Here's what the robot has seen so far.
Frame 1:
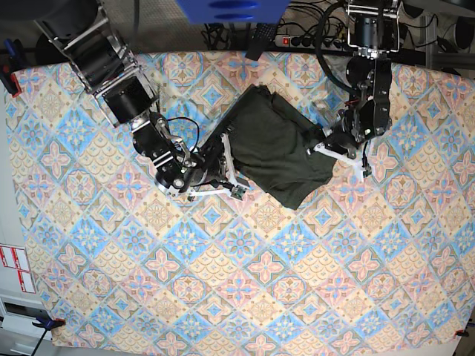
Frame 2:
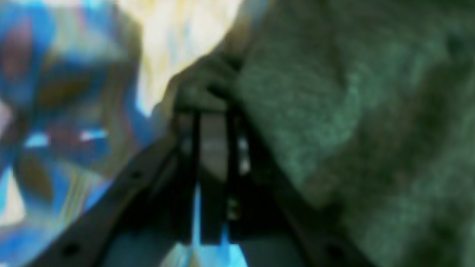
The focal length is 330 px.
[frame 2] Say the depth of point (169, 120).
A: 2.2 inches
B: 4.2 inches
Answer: B
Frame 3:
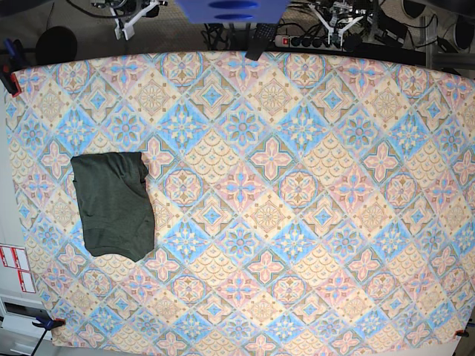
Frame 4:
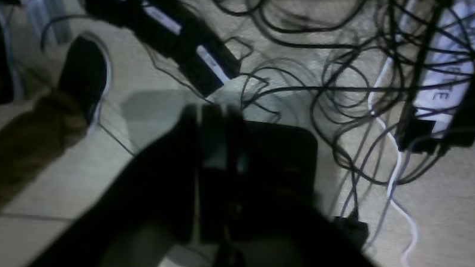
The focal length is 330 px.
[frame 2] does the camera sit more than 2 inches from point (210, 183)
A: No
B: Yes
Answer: B
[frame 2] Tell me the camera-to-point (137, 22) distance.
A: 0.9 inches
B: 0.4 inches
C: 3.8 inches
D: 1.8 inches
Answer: C
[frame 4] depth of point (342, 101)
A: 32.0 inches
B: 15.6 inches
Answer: B
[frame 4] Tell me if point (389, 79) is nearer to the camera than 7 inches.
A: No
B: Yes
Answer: A
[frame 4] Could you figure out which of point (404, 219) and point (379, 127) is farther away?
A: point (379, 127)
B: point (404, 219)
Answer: B
